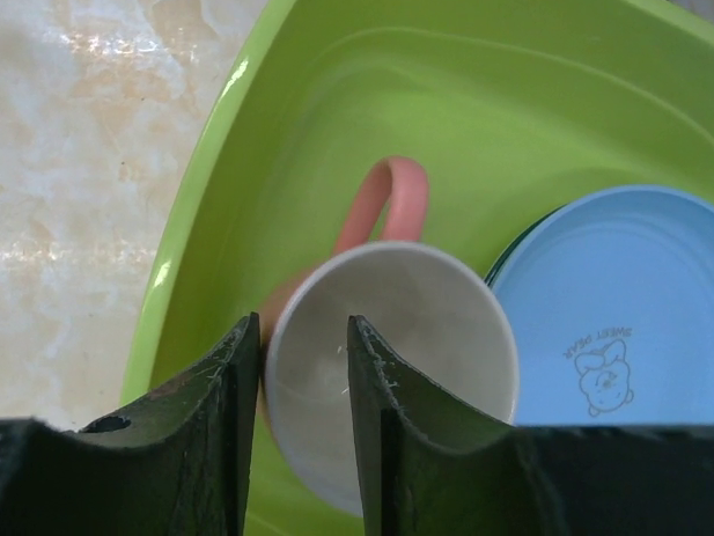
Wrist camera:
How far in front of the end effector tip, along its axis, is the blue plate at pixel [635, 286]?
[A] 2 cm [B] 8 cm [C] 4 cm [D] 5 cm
B
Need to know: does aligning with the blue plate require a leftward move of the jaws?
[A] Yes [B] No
B
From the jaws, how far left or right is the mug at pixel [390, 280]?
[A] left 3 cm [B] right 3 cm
B
